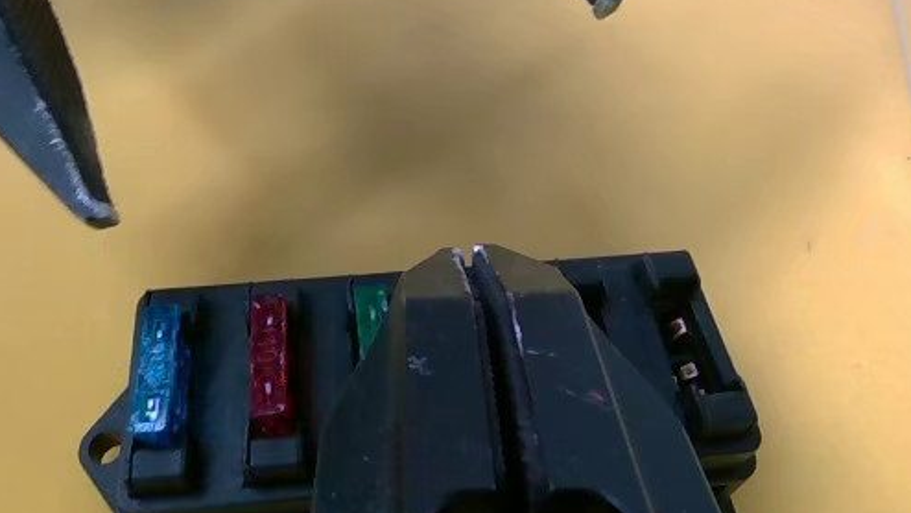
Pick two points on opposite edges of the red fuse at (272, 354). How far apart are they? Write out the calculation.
Real span ≈ 2.1 cm
Opposite edges: (272, 296), (272, 436)
Span in pixels = 436 - 296 = 140 px
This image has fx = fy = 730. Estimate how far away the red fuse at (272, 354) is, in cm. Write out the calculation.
Distance from the camera = focal length * real span / span in pixels = 730 * 2.1 / 140 = 10.9 cm
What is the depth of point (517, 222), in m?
0.149
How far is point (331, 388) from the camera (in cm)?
10.7
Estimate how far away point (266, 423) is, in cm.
10.0
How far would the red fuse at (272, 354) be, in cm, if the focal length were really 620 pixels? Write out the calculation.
Distance from the camera = focal length * real span / span in pixels = 620 * 2.1 / 140 = 9.3 cm
